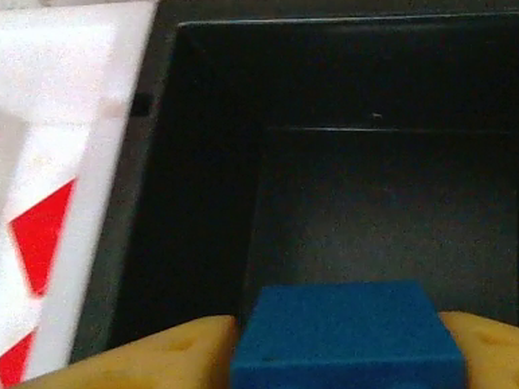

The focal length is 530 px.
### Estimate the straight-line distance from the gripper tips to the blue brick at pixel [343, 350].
Approximately 22 mm.

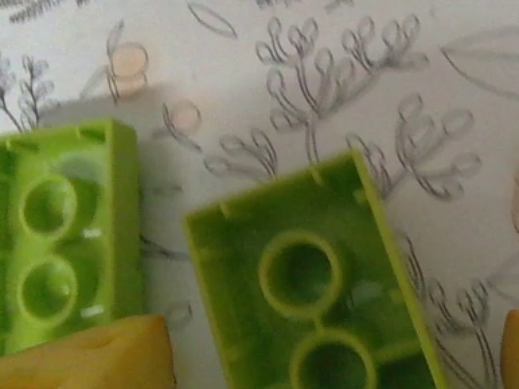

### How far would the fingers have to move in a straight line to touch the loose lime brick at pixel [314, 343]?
I'd put it at 4 mm.

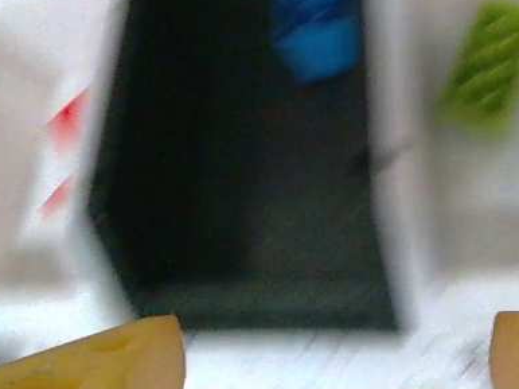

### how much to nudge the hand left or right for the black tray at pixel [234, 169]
Around 51 mm left.

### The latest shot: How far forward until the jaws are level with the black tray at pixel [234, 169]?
Approx. 178 mm.

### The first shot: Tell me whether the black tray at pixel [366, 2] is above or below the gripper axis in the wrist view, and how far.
46 mm up.

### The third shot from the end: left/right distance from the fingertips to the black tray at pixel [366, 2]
Just about 9 mm right.

